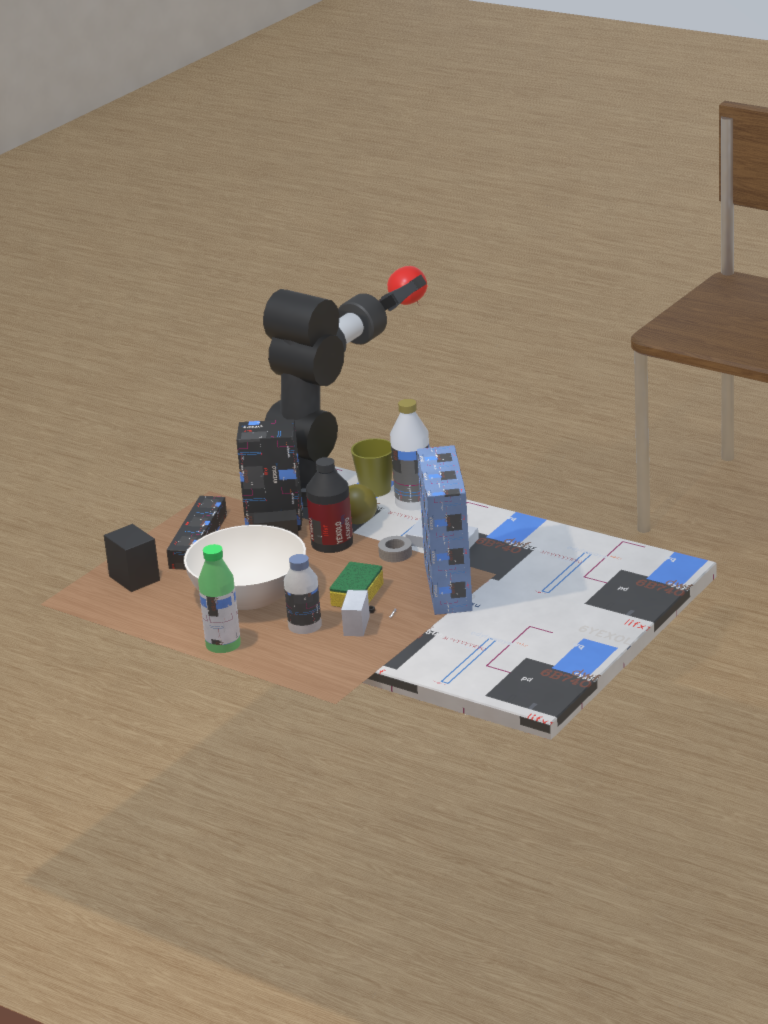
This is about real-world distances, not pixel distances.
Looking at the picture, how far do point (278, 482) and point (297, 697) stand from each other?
956mm

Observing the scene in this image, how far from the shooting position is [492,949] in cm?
429.7

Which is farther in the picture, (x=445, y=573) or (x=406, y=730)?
(x=406, y=730)

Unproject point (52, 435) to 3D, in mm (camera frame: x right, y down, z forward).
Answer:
(-801, -185, 6126)

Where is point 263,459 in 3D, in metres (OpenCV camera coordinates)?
(-0.197, -0.086, 4.148)

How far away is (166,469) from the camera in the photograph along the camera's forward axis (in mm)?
5930

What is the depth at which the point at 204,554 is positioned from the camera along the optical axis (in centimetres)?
382.5

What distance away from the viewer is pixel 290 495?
13.712 ft

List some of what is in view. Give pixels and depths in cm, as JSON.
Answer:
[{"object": "box", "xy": [196, 528], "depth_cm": 416.6}]

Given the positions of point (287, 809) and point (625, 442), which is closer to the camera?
point (287, 809)

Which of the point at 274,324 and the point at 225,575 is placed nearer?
the point at 225,575

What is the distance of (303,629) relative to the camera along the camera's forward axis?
12.853 feet

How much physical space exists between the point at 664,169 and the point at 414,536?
3509 mm

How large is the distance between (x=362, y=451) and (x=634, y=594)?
601 mm

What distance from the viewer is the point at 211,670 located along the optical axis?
5139mm

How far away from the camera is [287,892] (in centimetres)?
447.4

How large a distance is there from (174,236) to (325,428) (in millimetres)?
3047

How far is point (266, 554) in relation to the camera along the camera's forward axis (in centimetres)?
408.3
